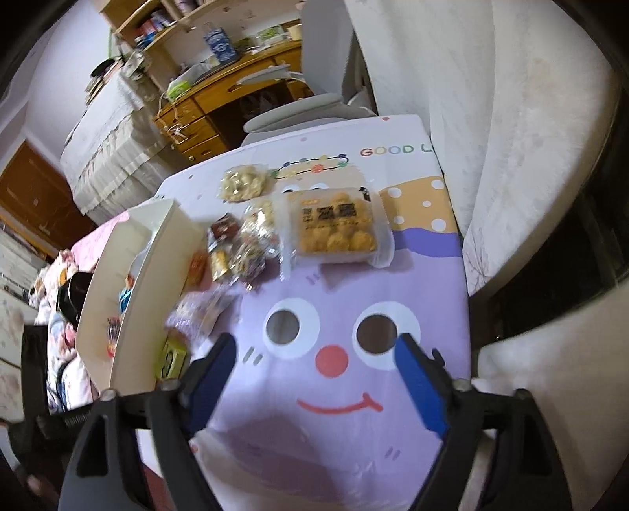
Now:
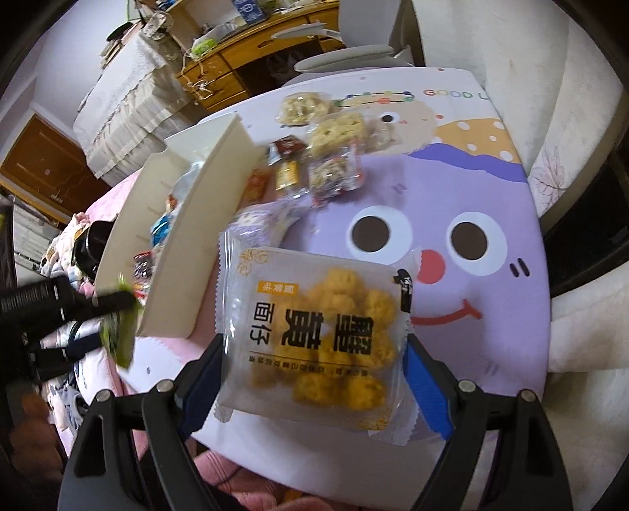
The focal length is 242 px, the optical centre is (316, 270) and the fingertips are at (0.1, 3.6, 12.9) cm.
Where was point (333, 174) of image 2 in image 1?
[250, 270]
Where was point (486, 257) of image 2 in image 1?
[393, 351]
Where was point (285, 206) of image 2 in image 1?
[214, 297]
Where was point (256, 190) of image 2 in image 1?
[195, 275]
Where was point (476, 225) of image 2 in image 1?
[386, 317]
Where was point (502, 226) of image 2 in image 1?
[418, 315]
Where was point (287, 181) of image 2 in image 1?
[219, 270]
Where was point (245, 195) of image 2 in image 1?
[188, 277]
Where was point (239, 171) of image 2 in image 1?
[181, 256]
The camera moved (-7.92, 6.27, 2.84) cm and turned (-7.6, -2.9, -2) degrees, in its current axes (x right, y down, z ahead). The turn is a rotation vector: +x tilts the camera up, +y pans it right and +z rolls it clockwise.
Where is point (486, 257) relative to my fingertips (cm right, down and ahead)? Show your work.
Same point in image 1: (393, 351)
Lens distortion: too large to triangulate
Estimated depth ≈ 18.7 cm
Right of the camera ≈ 16.1 cm
Down from the camera ≈ -1.3 cm
Offset = (right, down, depth) − fingertips = (16.1, -1.3, 18.7) − (0.1, 3.6, 12.9) = (16.0, -4.9, 5.8) cm
Would the fingertips close on that exact spot? no
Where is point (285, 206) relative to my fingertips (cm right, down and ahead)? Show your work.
Same point in image 1: (214, 297)
Lens distortion: too large to triangulate
Estimated depth ≈ 25.3 cm
Right of the camera ≈ -3.2 cm
Down from the camera ≈ -7.0 cm
Offset = (right, down, depth) − fingertips = (-3.2, -7.0, 25.3) − (0.1, 3.6, 12.9) = (-3.3, -10.6, 12.4) cm
Would the fingertips close on that exact spot? no
